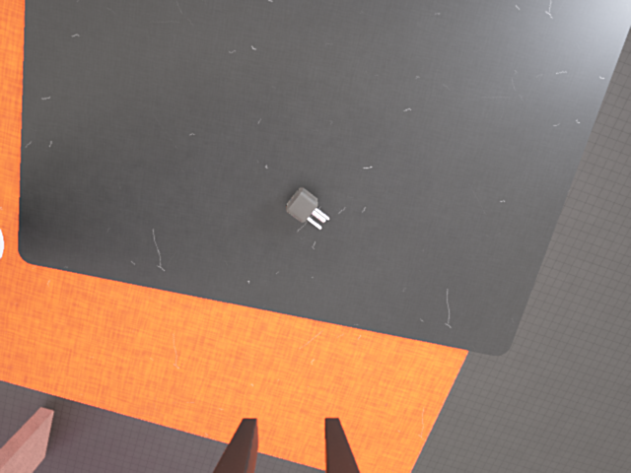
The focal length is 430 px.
the plug at [305, 207] distance from lens = 429 mm.
range to point [346, 11] = 407 mm.
farther item, point [448, 416] vs point [114, 10] = Point [448, 416].
